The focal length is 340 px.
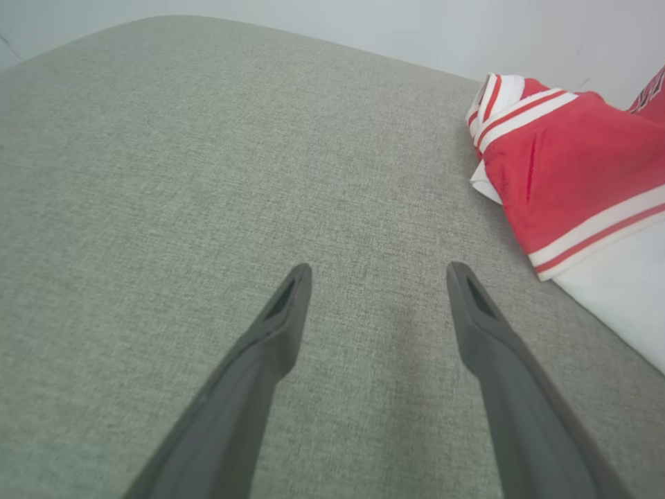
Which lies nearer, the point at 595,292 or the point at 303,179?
the point at 595,292

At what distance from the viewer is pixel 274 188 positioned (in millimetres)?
187

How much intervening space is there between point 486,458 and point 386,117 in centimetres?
22.0

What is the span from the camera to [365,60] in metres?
0.340

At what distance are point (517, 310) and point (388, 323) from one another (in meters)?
0.062

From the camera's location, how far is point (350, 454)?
11.4 cm

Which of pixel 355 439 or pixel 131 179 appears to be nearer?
pixel 355 439

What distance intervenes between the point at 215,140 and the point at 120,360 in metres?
0.132

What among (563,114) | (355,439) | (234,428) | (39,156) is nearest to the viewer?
(234,428)

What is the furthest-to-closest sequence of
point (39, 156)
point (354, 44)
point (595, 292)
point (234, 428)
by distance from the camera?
point (354, 44) > point (39, 156) > point (595, 292) > point (234, 428)

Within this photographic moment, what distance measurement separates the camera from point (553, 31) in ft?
1.512

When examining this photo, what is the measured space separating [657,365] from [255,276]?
19.0 centimetres

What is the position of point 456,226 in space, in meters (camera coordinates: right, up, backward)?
(0.068, 0.012, -0.176)

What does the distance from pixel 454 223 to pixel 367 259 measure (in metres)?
0.056

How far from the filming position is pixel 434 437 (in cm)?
11.6

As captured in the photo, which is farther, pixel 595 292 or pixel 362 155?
pixel 362 155

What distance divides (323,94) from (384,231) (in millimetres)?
145

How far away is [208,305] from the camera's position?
0.144m

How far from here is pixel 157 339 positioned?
13.6 cm

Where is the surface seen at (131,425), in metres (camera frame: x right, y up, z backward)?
(-0.068, -0.060, -0.119)

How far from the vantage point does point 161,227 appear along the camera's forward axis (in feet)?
0.550

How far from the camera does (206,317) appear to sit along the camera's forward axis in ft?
0.465

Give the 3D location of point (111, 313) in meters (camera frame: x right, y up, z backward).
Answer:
(-0.086, -0.025, -0.141)
